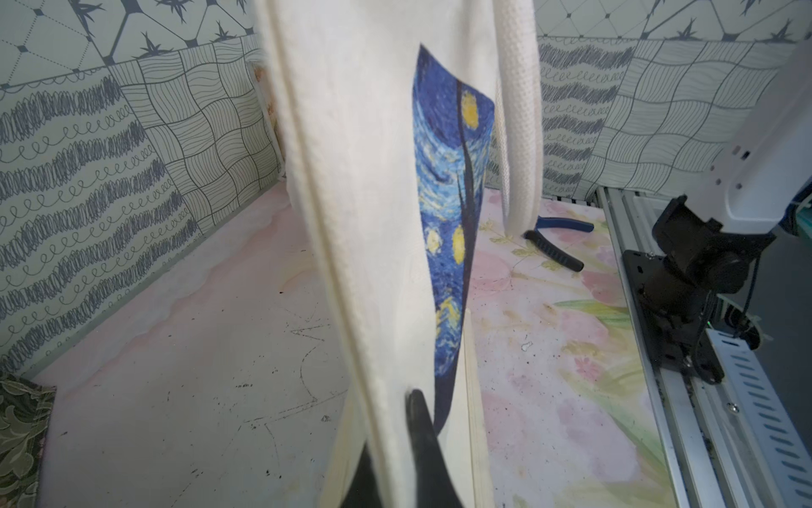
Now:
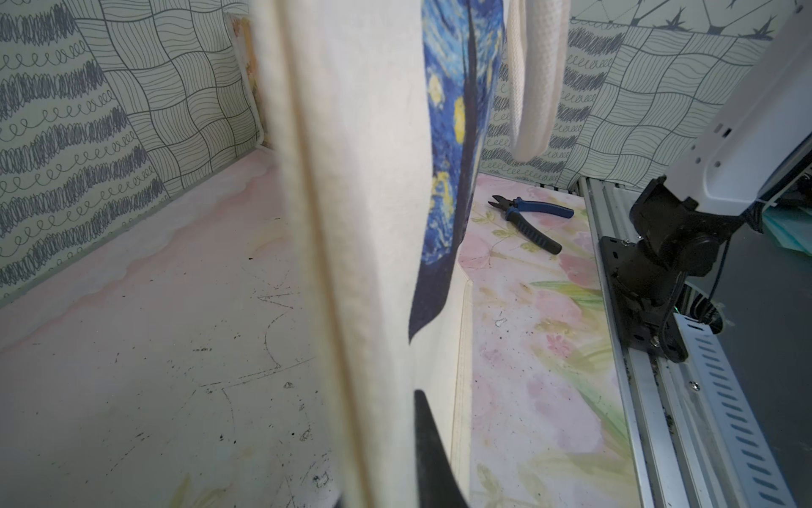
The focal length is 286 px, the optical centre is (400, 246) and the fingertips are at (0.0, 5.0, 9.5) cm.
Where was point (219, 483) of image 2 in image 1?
out of view
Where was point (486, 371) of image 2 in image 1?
[515, 398]
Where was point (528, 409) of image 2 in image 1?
[560, 436]
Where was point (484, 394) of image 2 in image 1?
[515, 422]
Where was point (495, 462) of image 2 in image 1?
[530, 493]
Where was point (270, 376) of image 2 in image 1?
[308, 410]
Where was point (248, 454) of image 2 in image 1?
[293, 488]
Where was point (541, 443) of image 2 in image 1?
[576, 472]
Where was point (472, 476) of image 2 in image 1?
out of view
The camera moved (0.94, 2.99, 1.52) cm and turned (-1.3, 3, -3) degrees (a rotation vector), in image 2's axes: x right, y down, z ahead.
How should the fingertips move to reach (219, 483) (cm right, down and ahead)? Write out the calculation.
In image 1: out of view, so can't triangulate
Depth by eye: about 24.1 cm
Right of the camera: about -15.3 cm
Down from the camera: about 18.7 cm
Offset = (right, down, depth) - fingertips = (-15.3, 18.7, 24.1) - (0.0, 5.0, 9.5) = (-15.3, 13.7, 14.6) cm
Between the fingers? no
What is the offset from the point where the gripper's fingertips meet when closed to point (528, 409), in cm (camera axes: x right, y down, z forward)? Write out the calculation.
In image 1: (560, 436)
Lens distortion: small
Corrected for the turn = (560, 436) rotated by (1.3, -3, 3) degrees = (529, 429)
Shift in y = 429 - 409 = 20 px
Pixels from centre = 429 - 246 = 183 px
Depth = (focal length * move down - pixels from centre * move ahead) / shift = (286 * 2.99 - 183 * 1.52) / 20 = (855.14 - 278.16) / 20 = 576.98 / 20 = 28.8 cm
Right of the camera: about 12.9 cm
Down from the camera: about 15.3 cm
Offset = (right, down, depth) - fingertips = (12.9, 15.3, 28.8) - (0.0, 5.0, 9.5) = (12.9, 10.3, 19.3) cm
Between the fingers? no
